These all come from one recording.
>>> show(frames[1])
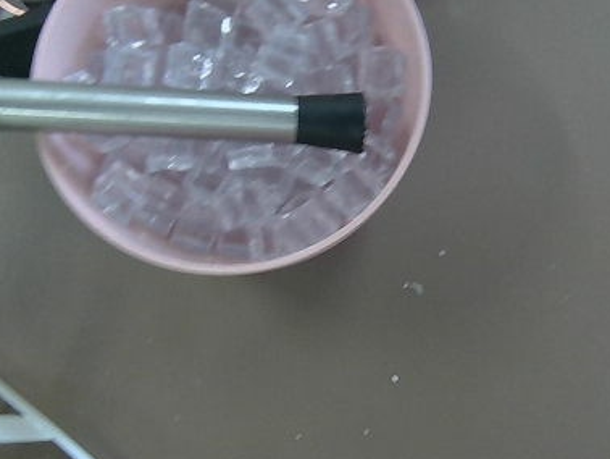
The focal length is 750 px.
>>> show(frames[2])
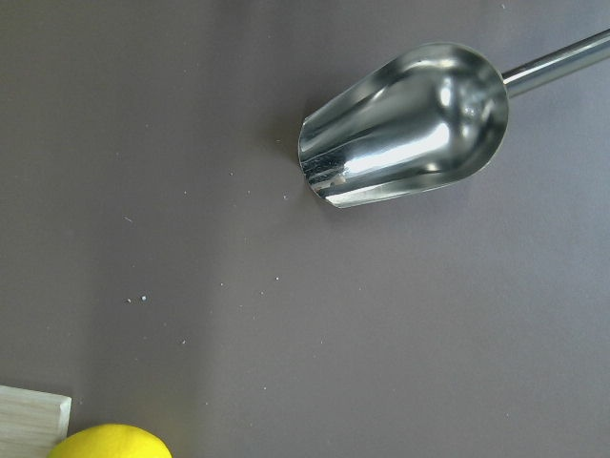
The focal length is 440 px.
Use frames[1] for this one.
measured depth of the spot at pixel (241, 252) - 15.8 inches
